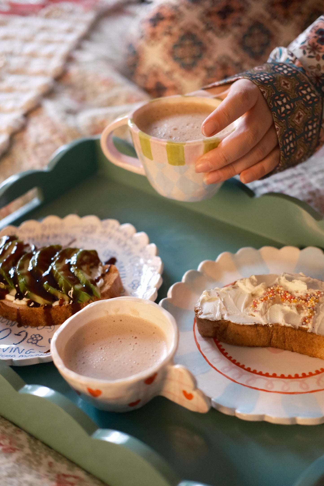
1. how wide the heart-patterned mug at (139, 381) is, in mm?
89
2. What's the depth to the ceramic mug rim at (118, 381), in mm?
485
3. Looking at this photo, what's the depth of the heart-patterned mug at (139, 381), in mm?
489
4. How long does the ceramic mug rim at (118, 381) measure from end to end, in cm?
9.5
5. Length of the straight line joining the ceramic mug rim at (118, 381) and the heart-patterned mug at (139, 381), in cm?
1.6
